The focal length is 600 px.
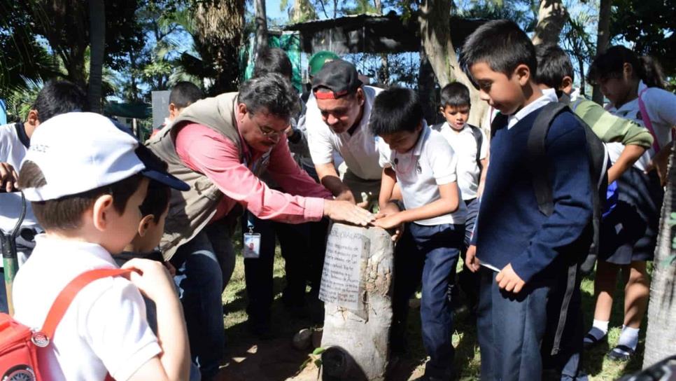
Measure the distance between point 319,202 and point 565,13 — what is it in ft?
18.5

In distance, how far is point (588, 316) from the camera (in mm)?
4246

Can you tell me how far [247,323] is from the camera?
437 centimetres

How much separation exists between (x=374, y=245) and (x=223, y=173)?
87 centimetres

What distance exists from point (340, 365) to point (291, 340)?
935 mm

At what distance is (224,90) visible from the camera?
17500 mm

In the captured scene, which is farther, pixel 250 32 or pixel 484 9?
pixel 484 9

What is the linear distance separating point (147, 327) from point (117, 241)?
0.25 meters

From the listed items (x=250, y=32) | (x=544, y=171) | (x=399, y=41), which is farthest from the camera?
(x=250, y=32)

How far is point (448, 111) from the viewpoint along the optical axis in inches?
175

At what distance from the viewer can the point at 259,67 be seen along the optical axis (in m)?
4.52

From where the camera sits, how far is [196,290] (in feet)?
9.30

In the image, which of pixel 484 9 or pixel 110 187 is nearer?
pixel 110 187

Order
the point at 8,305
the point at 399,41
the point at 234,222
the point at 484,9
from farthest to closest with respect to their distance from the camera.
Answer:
1. the point at 484,9
2. the point at 399,41
3. the point at 234,222
4. the point at 8,305

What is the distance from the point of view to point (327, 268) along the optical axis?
3166 mm

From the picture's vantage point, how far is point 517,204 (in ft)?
7.70

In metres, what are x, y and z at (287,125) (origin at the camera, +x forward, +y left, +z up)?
(2.85, 0.24, 0.31)

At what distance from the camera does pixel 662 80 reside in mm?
3531

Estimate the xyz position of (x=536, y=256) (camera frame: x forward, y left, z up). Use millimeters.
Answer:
(2211, -735, -245)

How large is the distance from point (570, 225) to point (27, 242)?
7.80 feet

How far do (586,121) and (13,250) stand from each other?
2.57 meters

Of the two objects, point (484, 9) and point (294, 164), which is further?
point (484, 9)

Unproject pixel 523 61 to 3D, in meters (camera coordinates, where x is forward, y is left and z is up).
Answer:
(2.30, -0.72, 0.49)
